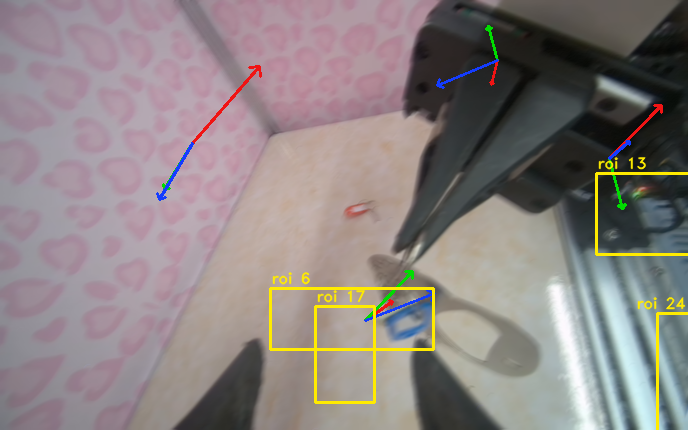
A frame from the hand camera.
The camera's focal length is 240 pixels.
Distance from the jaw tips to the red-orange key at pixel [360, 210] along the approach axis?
Approx. 39.5 cm
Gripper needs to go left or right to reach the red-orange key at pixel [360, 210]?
Right
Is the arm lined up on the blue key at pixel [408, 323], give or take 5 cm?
Yes
